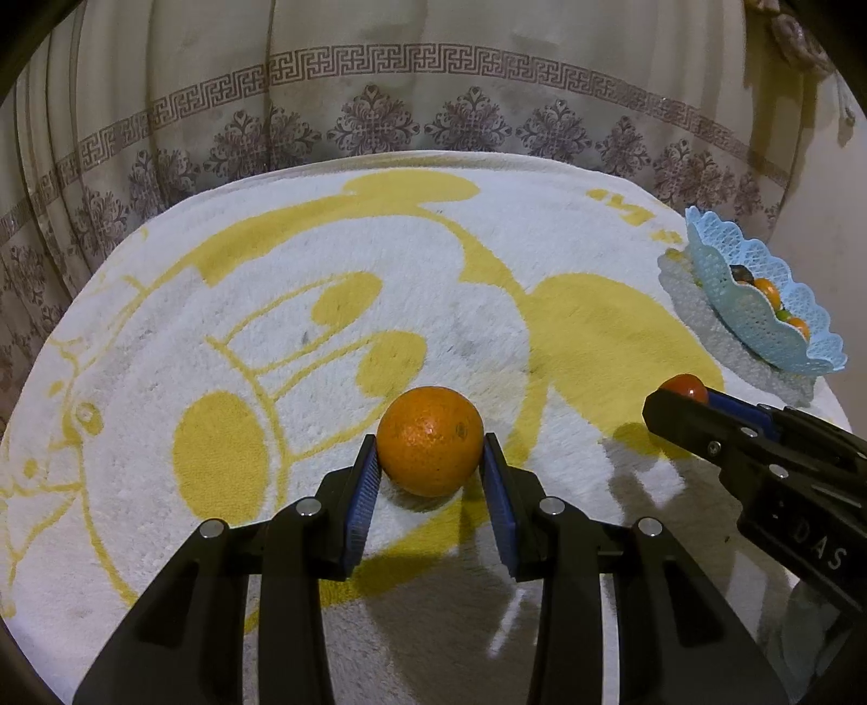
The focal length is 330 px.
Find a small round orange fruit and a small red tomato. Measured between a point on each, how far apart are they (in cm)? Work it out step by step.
Small round orange fruit: pixel (428, 434), depth ≈ 10.3 cm
Small red tomato: pixel (687, 385), depth ≈ 10.9 cm
Gap in the image plane ≈ 11.0 cm
Depth gap = 10.9 − 10.3 = 0.6 cm
Total distance = √(gap in the image plane² + depth gap²) = √(11.0² + 0.6²) = 11.0 cm
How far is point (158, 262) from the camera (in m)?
0.236
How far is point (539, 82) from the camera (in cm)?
38.1
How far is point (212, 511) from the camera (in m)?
0.114
